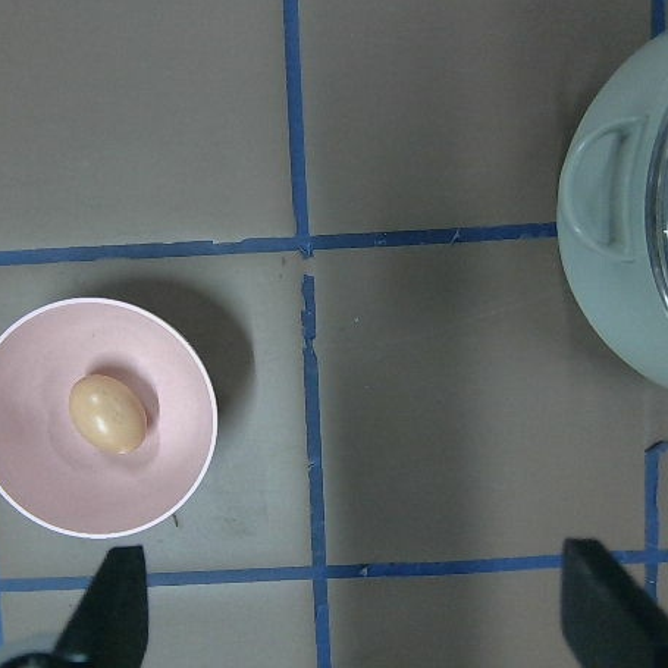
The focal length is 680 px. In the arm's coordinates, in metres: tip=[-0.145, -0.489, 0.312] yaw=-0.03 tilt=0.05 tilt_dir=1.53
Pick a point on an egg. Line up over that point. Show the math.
Egg: pixel (107, 414)
Going straight down, the gripper lands at: (317, 372)
Gap right in the image ≈ -0.138 m
Gap up in the image ≈ -0.020 m
Image right, in the arm's axes = (cos(yaw), sin(yaw)) = (cos(-0.03), sin(-0.03)) = (1.000, -0.030)
Image up, in the arm's axes = (-sin(yaw), cos(yaw)) = (0.030, 1.000)
Move = gap right · image right + gap up · image up = -0.138 · (1.000, -0.030) + (-0.020) · (0.030, 1.000) = (-0.139, -0.016) m
New position = tip + move = (-0.145, -0.489) + (-0.139, -0.016) = (-0.284, -0.505) m
Length of the move = √((-0.139)² + (-0.016)²) = 0.140 m
Lined up before moving (within 0.02 m)? 0.140 ≥ 0.02, so no
